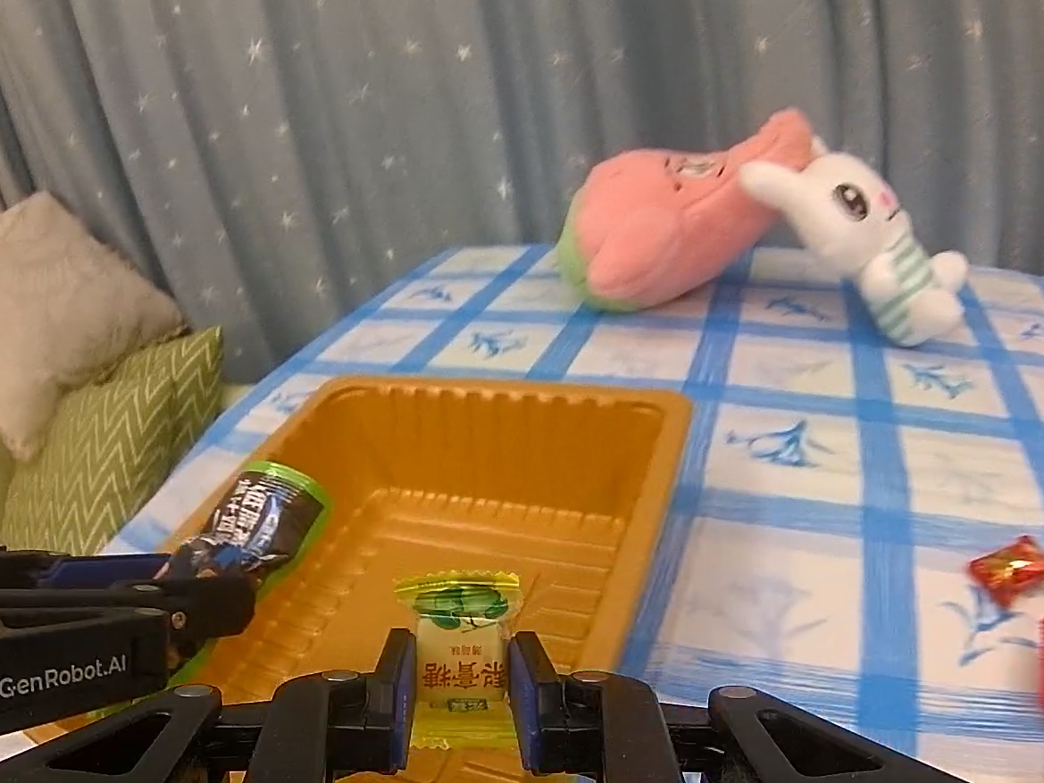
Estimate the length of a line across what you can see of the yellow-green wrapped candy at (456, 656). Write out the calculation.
True size ≈ 3.9 cm
Opposite edges: (454, 748), (459, 571)
Size in pixels = sqrt((459 - 454)^2 + (748 - 571)^2) = 177 px
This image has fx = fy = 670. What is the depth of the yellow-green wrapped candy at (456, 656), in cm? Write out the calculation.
Depth = focal length * true size / size in pixels = 670 * 3.9 / 177 = 14.8 cm
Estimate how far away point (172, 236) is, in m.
1.036
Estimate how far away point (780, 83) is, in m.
0.518
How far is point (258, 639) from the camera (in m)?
0.323
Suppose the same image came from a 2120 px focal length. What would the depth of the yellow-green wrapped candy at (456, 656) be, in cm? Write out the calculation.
Depth = focal length * true size / size in pixels = 2120 * 3.9 / 177 = 46.7 cm
